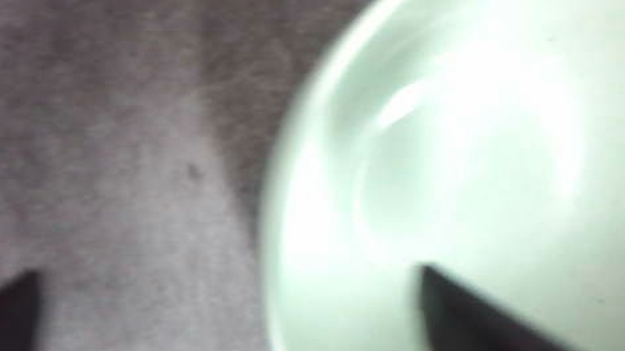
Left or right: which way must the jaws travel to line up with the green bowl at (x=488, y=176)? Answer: right
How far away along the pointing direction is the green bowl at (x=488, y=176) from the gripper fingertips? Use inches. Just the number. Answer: 2.1
